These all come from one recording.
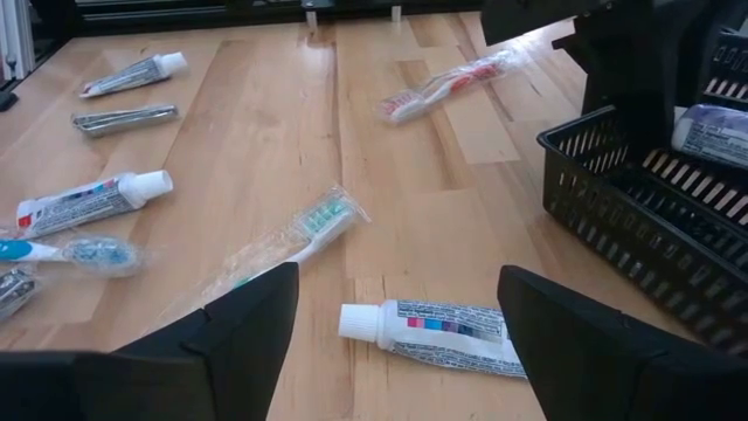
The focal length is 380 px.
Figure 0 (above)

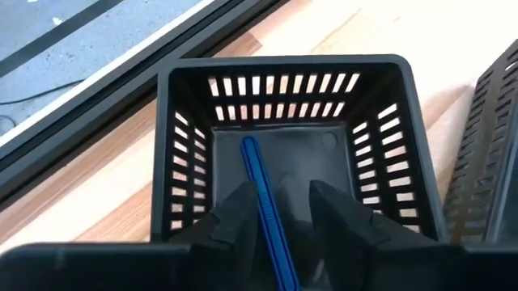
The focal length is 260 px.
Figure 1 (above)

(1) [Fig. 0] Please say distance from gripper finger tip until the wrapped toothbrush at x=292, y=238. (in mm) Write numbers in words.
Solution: One hundred thirty-three millimetres
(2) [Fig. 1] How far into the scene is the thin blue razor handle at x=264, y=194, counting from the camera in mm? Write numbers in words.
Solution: One hundred forty millimetres
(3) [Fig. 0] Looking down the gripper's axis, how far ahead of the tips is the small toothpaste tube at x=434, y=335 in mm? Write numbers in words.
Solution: Forty-seven millimetres
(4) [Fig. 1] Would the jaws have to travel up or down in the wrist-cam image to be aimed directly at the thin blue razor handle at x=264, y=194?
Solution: Down
